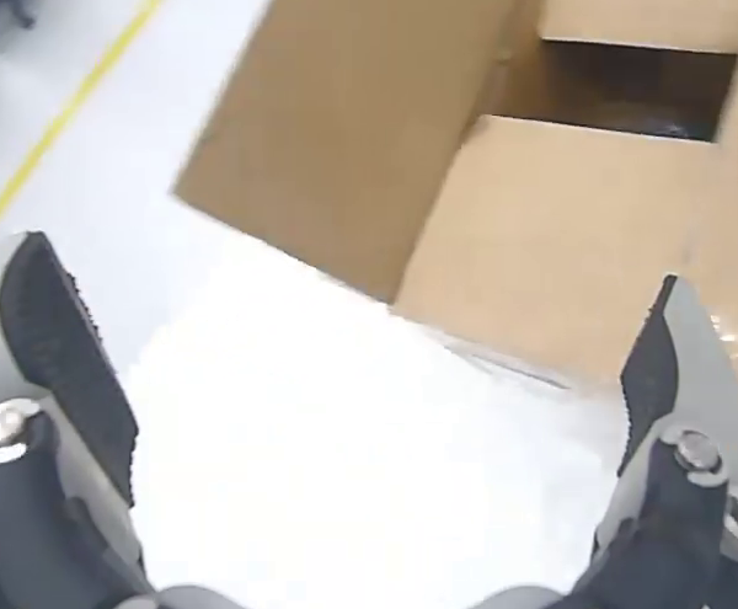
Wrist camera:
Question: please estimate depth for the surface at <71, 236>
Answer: 1784 millimeters.

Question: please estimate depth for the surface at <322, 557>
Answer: 449 millimeters.

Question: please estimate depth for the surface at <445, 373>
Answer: 447 millimeters.

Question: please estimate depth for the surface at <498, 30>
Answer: 310 millimeters.

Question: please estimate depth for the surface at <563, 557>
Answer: 378 millimeters.

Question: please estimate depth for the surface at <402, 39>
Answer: 291 millimeters.

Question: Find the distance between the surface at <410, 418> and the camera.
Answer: 449 millimeters.

